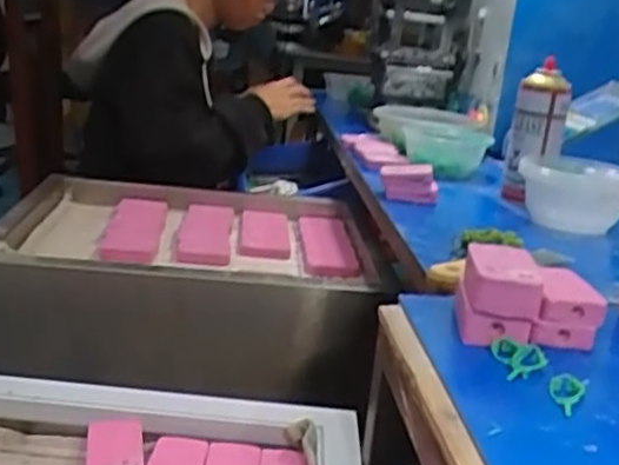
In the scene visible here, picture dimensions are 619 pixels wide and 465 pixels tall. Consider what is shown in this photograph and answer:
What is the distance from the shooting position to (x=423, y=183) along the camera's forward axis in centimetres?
89.7

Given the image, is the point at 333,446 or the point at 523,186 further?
the point at 523,186

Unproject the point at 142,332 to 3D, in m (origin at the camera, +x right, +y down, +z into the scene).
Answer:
(-0.200, 0.120, 0.901)

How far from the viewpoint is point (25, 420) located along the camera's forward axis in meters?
0.673

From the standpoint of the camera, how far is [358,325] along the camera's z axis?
2.882 feet

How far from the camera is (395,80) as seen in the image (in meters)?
1.334

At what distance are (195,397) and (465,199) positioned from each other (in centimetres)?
49.5

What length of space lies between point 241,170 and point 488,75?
18.21 inches

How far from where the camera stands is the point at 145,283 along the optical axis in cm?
84.1

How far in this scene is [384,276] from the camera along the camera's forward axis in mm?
934

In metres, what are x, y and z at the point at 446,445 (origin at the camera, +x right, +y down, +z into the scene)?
(0.073, 0.114, 0.402)

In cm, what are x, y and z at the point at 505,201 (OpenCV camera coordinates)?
(25.1, -3.9, 96.2)

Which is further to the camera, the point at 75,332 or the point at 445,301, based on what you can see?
the point at 75,332

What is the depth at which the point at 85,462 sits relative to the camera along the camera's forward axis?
2.192 ft

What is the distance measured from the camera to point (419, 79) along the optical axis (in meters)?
1.346

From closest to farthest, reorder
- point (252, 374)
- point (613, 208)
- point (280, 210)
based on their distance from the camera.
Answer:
1. point (613, 208)
2. point (252, 374)
3. point (280, 210)

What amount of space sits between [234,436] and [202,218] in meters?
0.541

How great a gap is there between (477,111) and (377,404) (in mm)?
819

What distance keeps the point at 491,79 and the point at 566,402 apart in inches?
36.50

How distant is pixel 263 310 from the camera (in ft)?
2.891

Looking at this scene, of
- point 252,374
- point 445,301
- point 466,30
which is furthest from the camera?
point 466,30

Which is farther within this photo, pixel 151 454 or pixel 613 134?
pixel 613 134

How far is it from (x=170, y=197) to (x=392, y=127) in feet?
1.215
